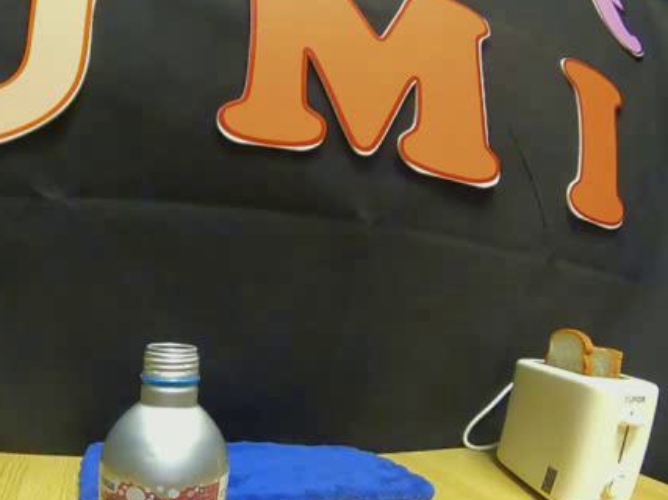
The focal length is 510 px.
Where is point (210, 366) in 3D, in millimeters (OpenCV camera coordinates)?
(-127, 137, 495)

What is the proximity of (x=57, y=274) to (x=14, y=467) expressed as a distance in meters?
0.235

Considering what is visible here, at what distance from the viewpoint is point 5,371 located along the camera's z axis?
40.5cm

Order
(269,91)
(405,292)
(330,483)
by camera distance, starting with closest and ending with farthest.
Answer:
1. (330,483)
2. (269,91)
3. (405,292)

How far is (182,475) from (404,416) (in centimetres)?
49.6

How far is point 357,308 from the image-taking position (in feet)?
1.883

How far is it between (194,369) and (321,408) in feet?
1.283

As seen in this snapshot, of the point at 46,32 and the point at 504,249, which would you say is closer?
the point at 46,32

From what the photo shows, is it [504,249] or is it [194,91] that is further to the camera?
[504,249]

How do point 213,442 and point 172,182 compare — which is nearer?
point 213,442

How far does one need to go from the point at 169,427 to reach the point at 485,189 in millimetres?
580

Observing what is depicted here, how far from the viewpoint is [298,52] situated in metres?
0.525

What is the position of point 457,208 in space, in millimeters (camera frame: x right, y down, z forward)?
(164, -65, 641)

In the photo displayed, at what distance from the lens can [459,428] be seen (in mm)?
670

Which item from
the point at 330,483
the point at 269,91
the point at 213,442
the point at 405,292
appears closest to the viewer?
the point at 213,442

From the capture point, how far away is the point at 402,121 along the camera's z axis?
590 mm

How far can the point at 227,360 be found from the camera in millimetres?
504

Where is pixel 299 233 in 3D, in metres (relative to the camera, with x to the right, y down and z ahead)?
(-0.036, -0.019, 0.534)

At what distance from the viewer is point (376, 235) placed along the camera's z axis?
0.580 meters

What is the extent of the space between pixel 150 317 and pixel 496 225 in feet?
1.547

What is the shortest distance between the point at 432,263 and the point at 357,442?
269mm

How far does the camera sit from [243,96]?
500 mm

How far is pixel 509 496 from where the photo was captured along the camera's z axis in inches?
19.60
